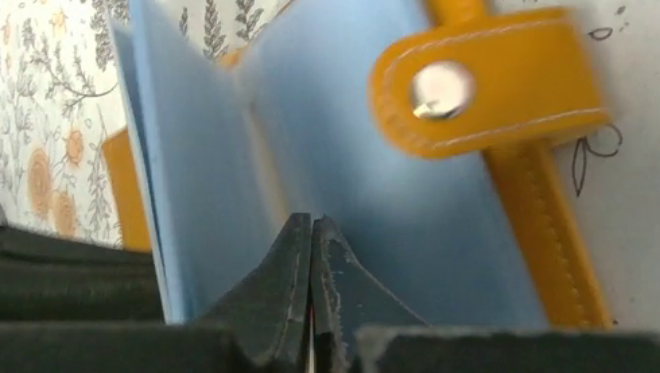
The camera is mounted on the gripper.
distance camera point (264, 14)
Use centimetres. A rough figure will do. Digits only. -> 17
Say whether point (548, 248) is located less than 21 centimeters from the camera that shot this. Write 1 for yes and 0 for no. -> 1
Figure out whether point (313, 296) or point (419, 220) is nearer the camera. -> point (313, 296)
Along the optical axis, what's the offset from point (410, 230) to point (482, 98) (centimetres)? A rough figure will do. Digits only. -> -3
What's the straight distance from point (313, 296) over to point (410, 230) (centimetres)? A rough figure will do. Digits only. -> 4
